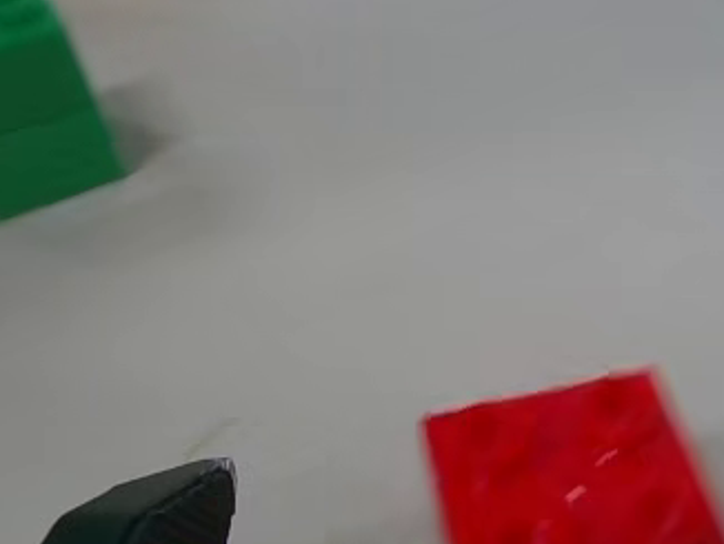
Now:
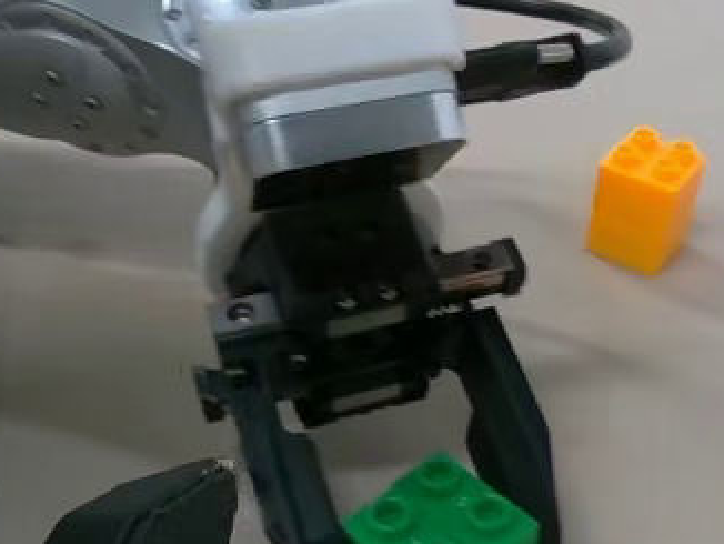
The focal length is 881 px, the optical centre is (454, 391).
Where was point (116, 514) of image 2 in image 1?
on the gripper
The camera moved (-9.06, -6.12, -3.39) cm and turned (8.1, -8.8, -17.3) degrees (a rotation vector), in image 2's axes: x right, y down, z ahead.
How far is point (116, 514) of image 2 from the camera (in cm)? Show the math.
Match in image 1: it moves with the camera, so can't triangulate
Estimated depth ≈ 7.9 cm
